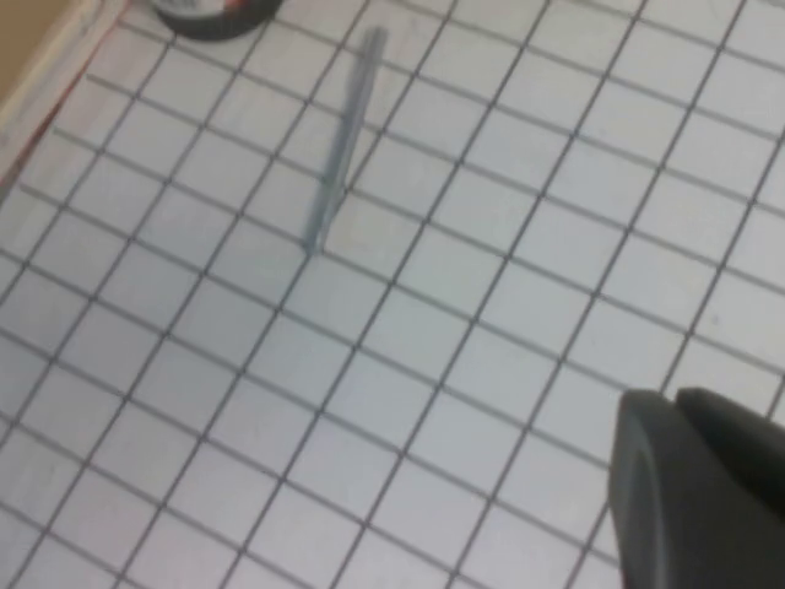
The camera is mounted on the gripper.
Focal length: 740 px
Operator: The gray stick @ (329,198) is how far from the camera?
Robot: I'd say 16.0 inches.
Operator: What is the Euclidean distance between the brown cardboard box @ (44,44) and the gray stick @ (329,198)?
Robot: Looks like 7.5 inches.
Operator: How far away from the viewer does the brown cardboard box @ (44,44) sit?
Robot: It's about 16.9 inches away.
